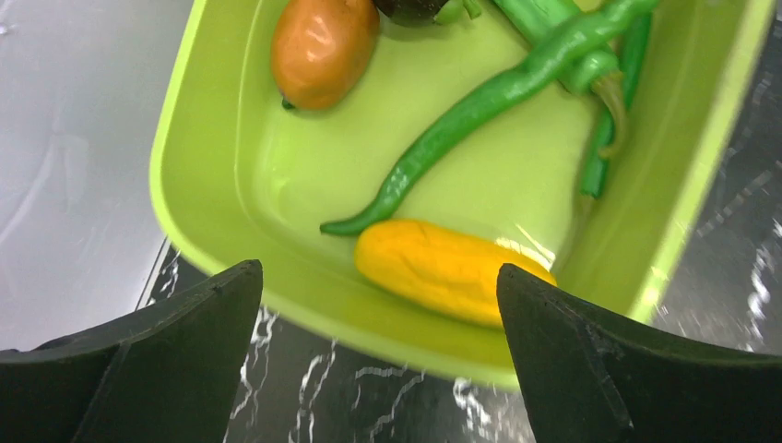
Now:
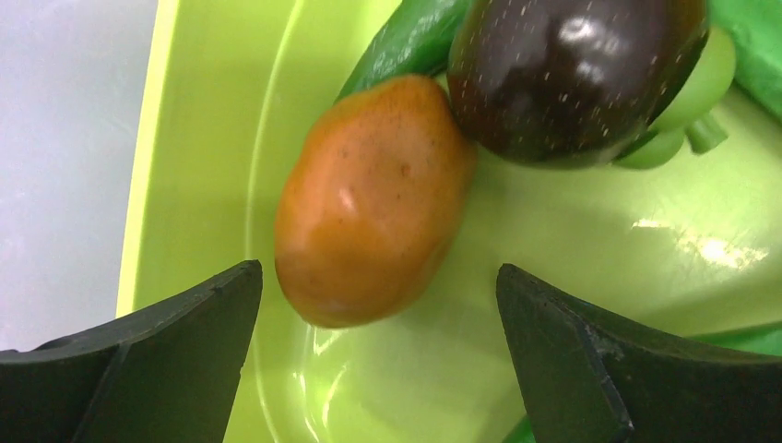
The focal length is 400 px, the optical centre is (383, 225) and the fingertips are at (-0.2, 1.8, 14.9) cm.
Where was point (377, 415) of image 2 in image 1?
[310, 198]
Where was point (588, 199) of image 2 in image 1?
[425, 55]
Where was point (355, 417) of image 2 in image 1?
[296, 201]
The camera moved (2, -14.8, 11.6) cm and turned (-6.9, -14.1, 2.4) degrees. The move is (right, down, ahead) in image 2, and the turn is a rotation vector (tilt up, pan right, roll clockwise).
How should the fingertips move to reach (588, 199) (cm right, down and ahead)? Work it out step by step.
Same point in image 1: (425, 55)
Lens distortion: small
Corrected for the turn = (425, 55) rotated by (6.9, 14.1, -2.4) degrees = (526, -22)
Shift in y = -22 − 199 = -221 px
Pixels from centre = -22 − 225 = -247 px
Depth = (focal length × move down − pixels from centre × move ahead) / shift = (400 × (-14.8) − (-247) × 11.6) / (-221) = (-5920 − (-2865.2)) / (-221) = -3054.8 / (-221) = 13.8 cm
Right of the camera = (x − centre x) × depth / focal length = (588 − 383) × 13.8 / 400 = 7.1 cm
Down from the camera = (y − centre y) × depth / focal length = (199 − 225) × 13.8 / 400 = -0.9 cm
Offset = (right, down, depth) − fingertips = (7.1, -0.9, 13.8) − (-0.2, 1.8, 14.9) = (7.3, -2.7, -1.1) cm
Would the fingertips close on that exact spot? no
